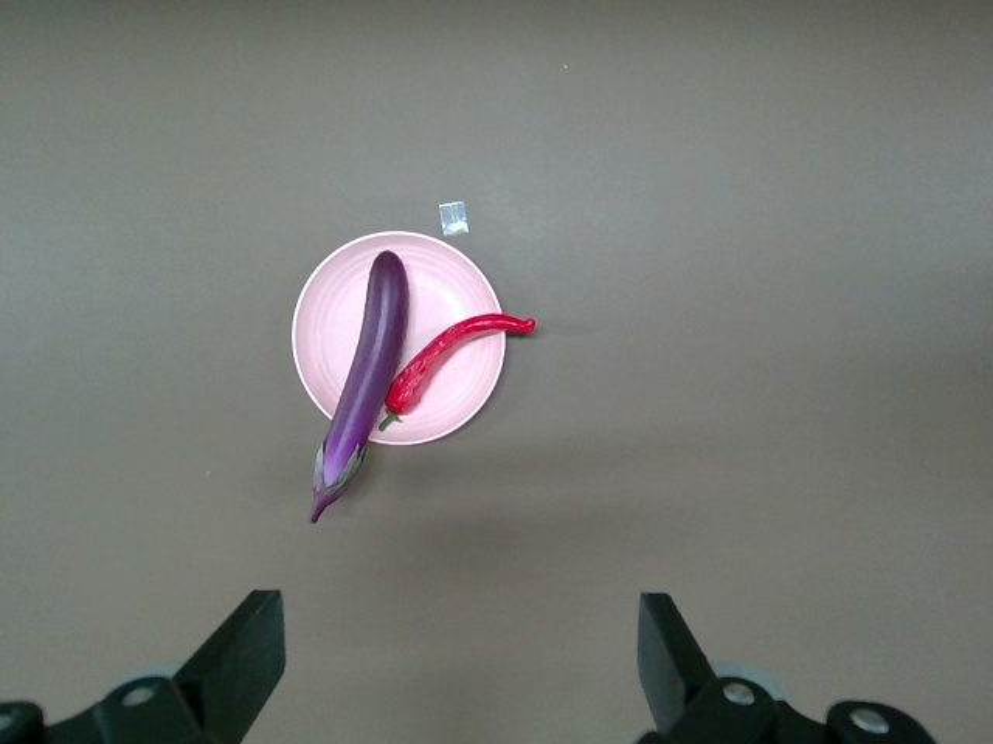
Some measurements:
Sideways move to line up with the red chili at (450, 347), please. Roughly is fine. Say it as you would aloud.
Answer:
Left by thirty-seven millimetres
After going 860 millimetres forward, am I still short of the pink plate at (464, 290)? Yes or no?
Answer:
No
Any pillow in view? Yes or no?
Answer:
No
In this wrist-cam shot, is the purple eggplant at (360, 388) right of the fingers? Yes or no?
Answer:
No
